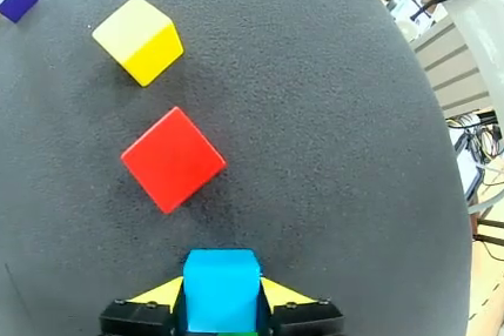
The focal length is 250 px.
[INFO] the red cube at 173,159 width, estimated (m): 0.03
